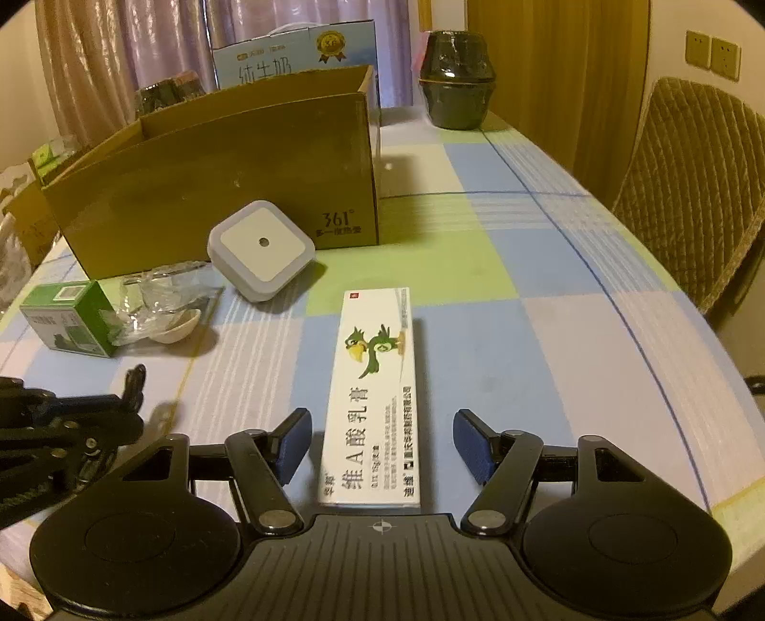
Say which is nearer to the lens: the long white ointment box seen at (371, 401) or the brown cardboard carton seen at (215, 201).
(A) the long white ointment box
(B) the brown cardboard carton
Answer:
A
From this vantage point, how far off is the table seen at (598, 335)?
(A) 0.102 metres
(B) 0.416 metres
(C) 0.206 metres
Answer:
C
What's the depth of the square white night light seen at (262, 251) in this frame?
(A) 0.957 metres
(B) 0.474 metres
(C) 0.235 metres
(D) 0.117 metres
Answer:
C
